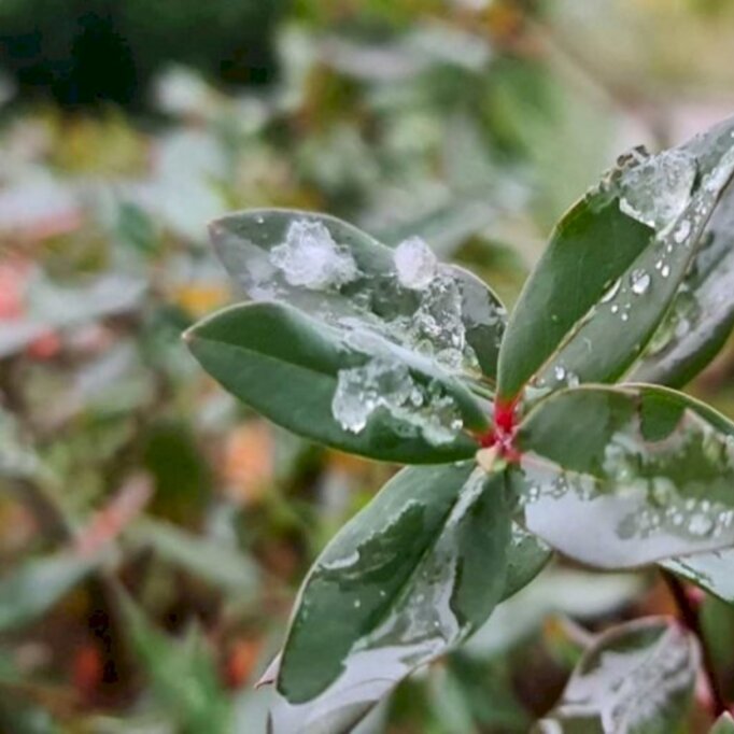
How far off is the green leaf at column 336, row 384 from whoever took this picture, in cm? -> about 20.3 centimetres
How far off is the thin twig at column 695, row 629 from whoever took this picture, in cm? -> about 25.3 centimetres
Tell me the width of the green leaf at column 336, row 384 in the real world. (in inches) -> about 0.5 inches
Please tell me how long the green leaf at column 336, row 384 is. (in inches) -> about 1.3 inches
